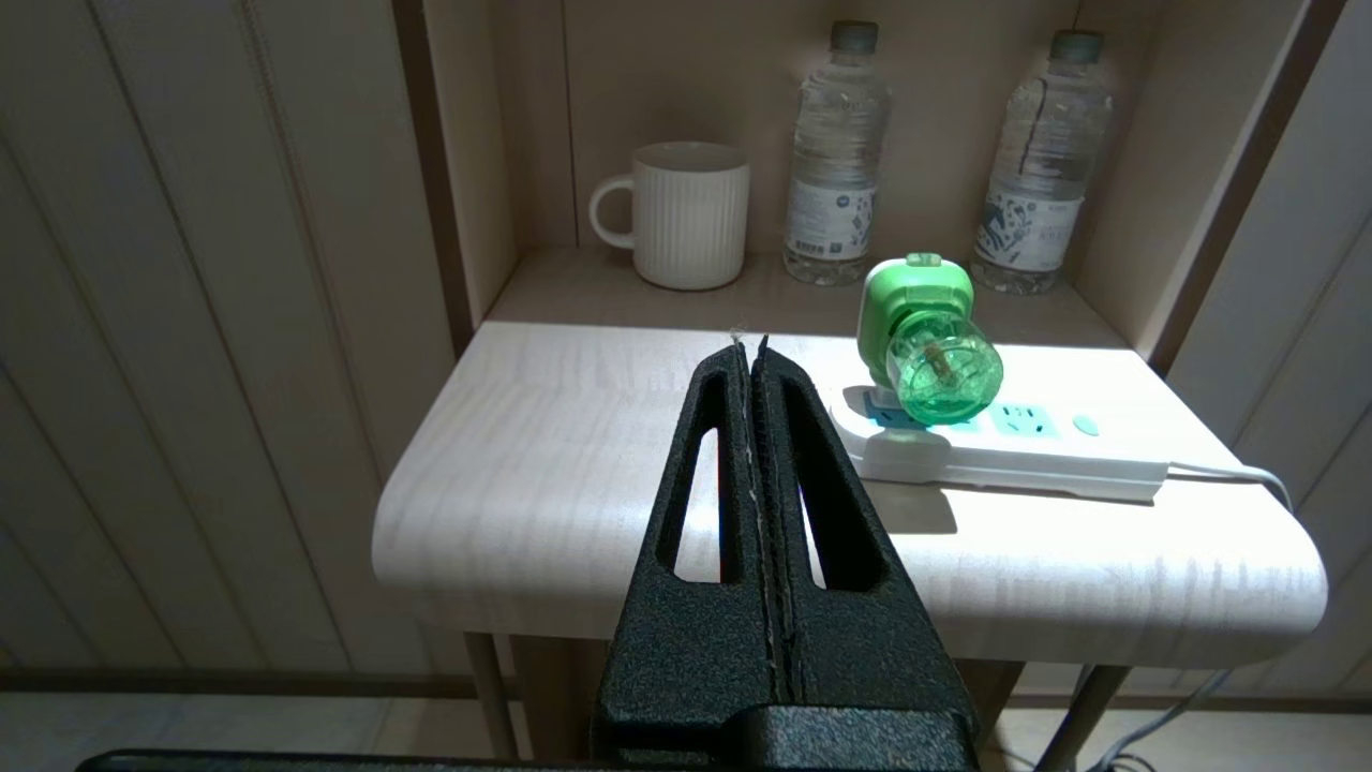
Q1. how wide the translucent green bottle is?
A1. Around 5.3 centimeters.

Q2. What is the true length of the translucent green bottle, not its size in pixels?
A2. Around 8.3 centimeters.

Q3. Estimate depth: the translucent green bottle.
A3. Around 30.2 centimeters.

Q4. what is distance between the power strip at (1026, 446) and the translucent green bottle at (930, 357)
A4. Around 8.7 centimeters.

